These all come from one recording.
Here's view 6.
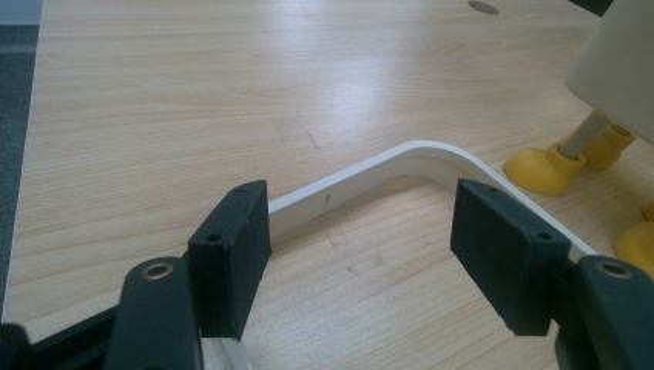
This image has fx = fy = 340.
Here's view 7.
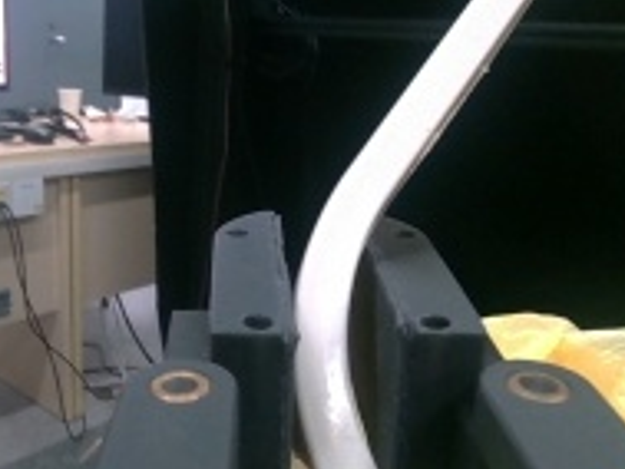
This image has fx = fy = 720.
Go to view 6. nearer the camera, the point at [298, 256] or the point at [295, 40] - the point at [298, 256]
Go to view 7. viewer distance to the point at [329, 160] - 63.6 in
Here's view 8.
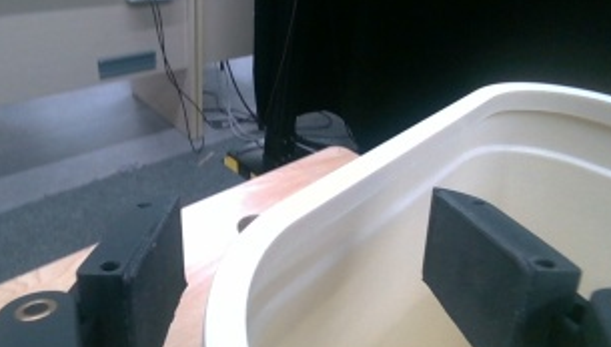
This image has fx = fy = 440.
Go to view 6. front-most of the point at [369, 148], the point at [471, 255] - the point at [471, 255]
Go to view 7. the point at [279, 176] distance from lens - 65.7 in
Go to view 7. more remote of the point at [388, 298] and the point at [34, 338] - the point at [34, 338]
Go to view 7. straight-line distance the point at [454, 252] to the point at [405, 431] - 56.1 in
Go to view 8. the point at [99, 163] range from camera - 61.1 in
